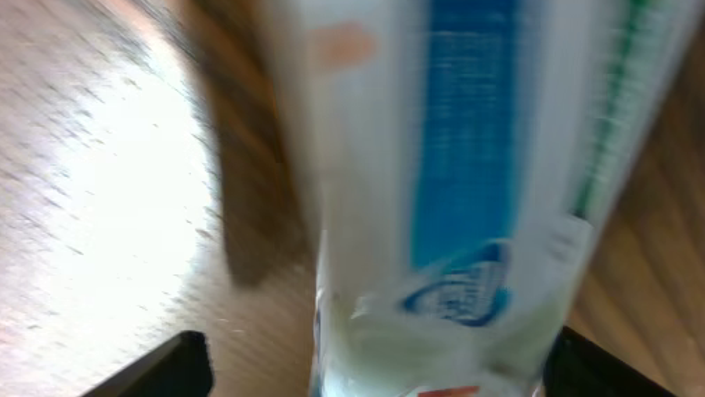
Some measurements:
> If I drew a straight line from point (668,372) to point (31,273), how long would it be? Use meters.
0.181 meters
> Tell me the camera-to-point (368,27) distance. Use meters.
0.068 meters
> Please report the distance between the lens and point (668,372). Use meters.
0.140 meters
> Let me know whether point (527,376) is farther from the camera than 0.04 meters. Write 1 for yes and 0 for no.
1
